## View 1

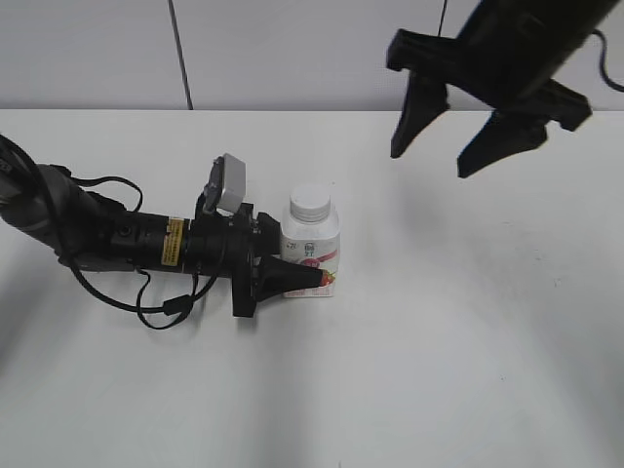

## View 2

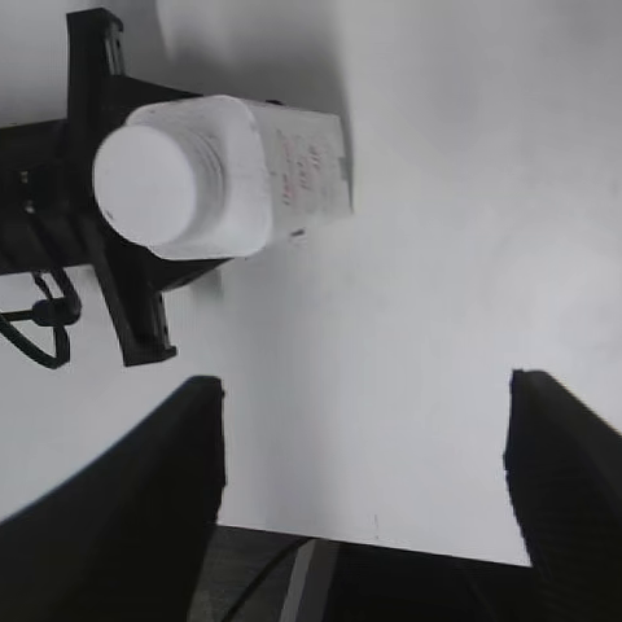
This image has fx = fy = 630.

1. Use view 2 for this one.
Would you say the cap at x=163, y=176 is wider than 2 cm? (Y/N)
Y
